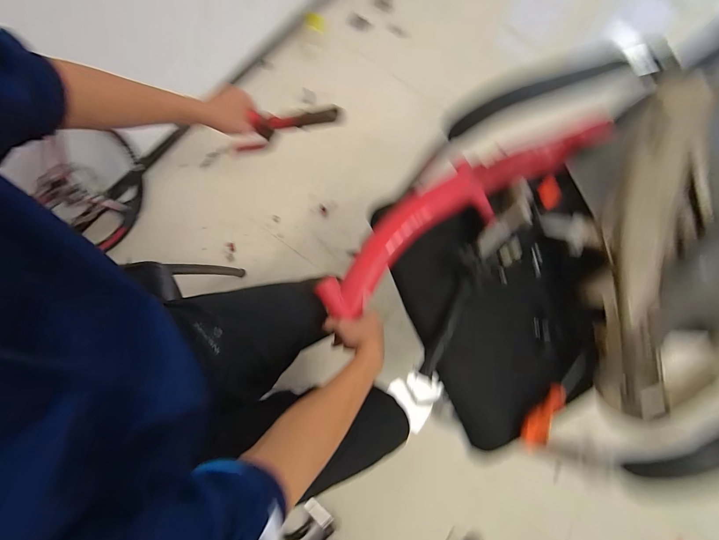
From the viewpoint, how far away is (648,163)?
0.463 meters

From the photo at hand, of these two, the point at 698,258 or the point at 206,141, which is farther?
the point at 206,141

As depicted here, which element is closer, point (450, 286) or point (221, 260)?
point (450, 286)

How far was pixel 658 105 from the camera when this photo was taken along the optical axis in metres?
0.470

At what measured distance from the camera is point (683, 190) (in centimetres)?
43.9

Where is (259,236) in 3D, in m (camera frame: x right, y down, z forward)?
(-0.331, -0.111, 1.011)

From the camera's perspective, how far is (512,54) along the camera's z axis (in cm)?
110.9

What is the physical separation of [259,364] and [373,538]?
2.434 ft

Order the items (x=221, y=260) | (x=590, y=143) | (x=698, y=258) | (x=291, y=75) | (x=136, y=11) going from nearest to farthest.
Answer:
(x=698, y=258) < (x=590, y=143) < (x=136, y=11) < (x=221, y=260) < (x=291, y=75)

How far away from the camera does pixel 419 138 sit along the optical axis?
102.7 centimetres

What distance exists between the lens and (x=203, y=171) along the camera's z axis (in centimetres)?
102.7

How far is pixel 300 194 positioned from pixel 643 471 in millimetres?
998

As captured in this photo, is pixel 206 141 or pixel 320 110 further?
pixel 206 141

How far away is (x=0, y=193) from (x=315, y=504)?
3.011 ft

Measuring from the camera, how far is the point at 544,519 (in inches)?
35.17

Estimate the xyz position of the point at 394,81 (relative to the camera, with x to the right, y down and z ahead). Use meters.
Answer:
(0.133, -0.716, 1.163)

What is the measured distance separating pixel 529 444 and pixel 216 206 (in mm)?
1034

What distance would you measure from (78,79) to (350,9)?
1258 mm

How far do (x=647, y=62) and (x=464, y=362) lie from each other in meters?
0.575

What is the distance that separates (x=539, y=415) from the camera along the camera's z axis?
510 millimetres

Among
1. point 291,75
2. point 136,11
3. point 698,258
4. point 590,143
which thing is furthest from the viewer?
point 291,75

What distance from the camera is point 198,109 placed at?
517 mm

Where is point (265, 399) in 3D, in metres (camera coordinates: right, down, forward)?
(-0.163, 0.225, 0.532)
